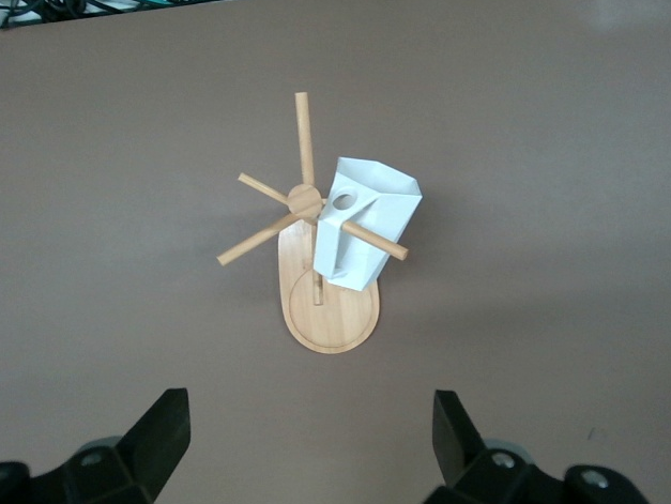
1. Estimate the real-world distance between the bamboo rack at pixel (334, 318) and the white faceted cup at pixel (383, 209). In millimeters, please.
293 millimetres.
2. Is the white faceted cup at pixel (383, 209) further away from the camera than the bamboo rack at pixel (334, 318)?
Nope.
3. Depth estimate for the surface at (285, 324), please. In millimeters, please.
598 millimetres.
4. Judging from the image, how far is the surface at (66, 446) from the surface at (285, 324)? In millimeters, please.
373 millimetres.
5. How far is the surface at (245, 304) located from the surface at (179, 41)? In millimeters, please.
387 millimetres.
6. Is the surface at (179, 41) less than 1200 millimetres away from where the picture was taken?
Yep.
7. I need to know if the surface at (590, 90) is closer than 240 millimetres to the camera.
Nope.
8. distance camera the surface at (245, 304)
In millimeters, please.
598 millimetres.
